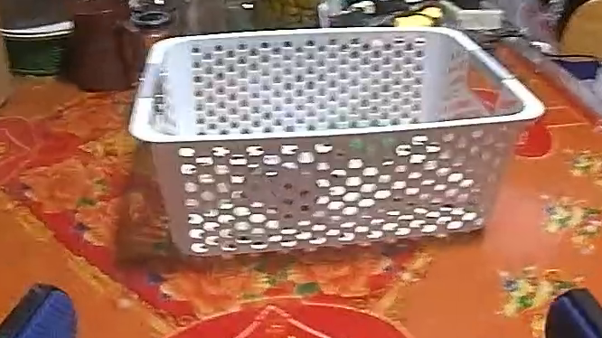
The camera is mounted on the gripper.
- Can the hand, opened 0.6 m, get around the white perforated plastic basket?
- Yes
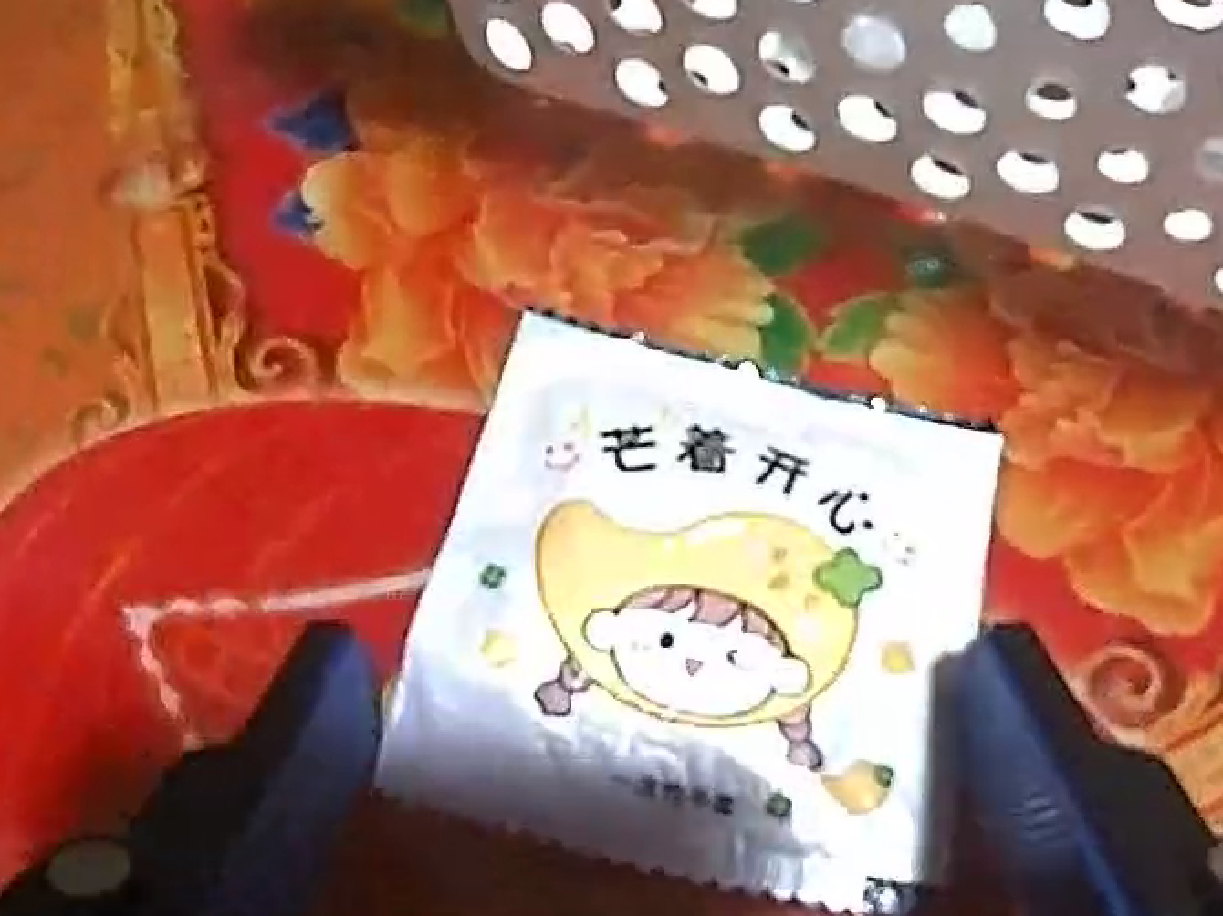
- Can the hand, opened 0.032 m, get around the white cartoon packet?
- No
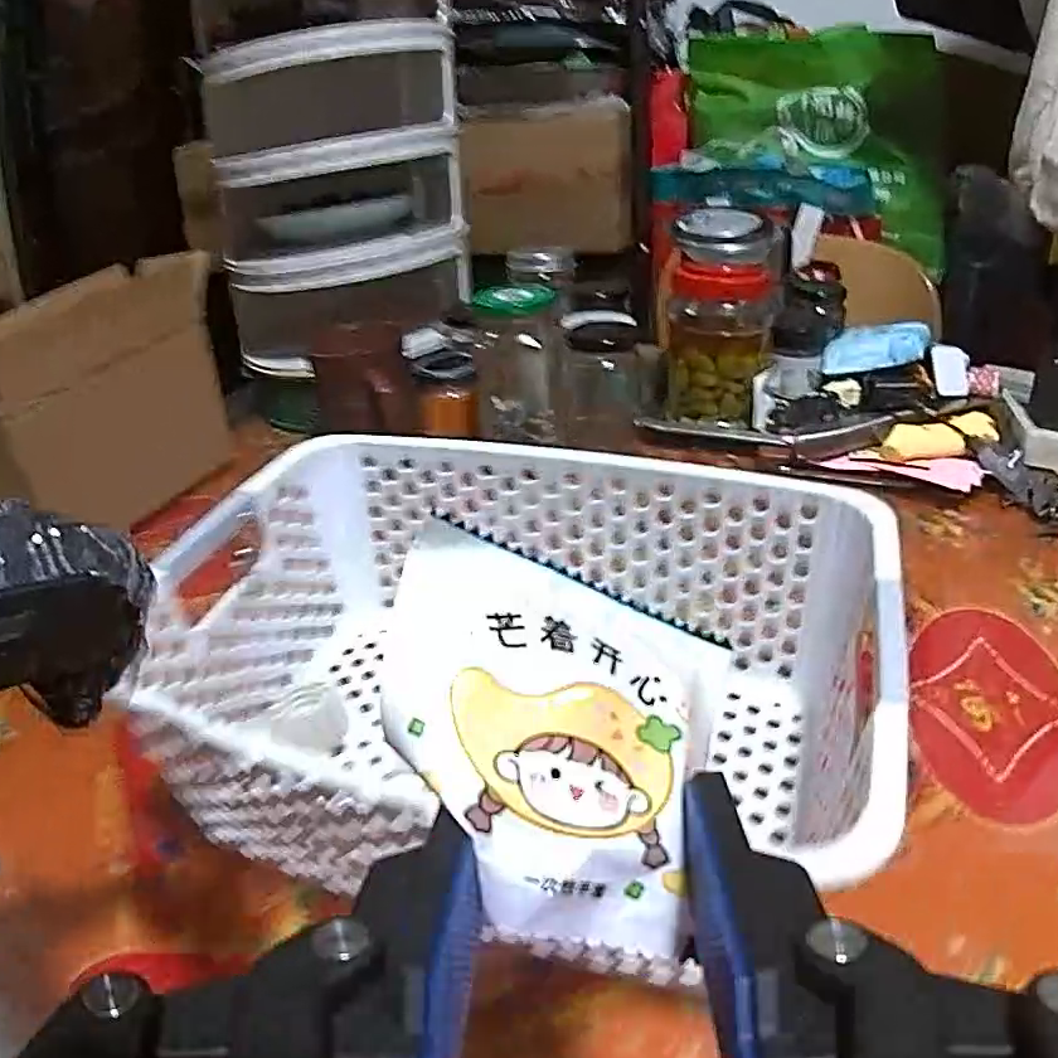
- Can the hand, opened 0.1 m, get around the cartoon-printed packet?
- Yes
